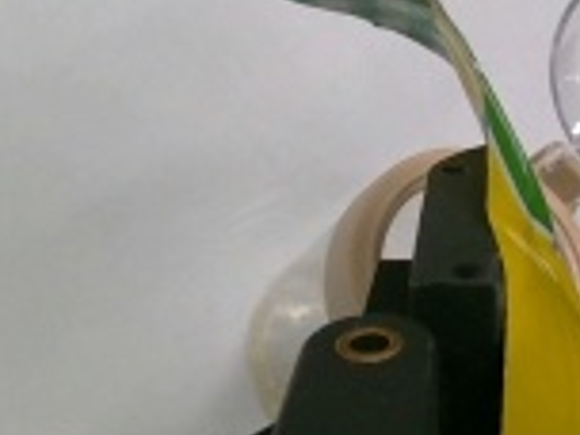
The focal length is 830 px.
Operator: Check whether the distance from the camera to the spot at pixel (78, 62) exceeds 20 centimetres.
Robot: Yes
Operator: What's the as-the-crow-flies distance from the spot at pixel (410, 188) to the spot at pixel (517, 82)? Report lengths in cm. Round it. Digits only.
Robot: 17
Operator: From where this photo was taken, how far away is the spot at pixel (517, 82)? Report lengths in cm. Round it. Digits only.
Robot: 37
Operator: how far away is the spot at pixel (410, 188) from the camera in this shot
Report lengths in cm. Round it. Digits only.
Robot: 22
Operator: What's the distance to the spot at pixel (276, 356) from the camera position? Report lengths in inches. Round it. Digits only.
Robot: 12
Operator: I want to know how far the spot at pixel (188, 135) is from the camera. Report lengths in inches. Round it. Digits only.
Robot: 12
